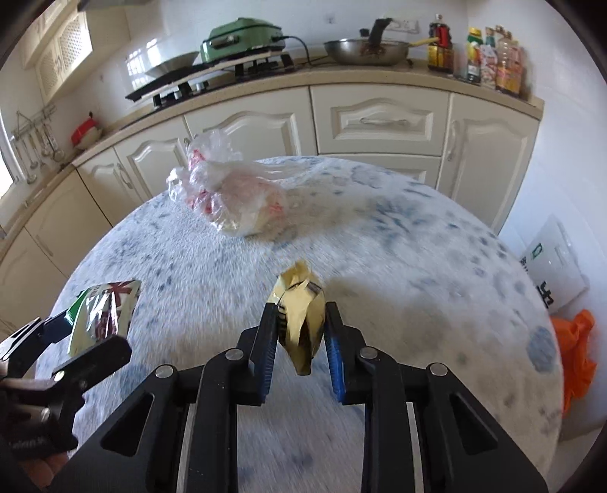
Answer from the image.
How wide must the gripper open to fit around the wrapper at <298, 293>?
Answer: 2.2 cm.
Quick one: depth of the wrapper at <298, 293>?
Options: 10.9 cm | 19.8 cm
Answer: 10.9 cm
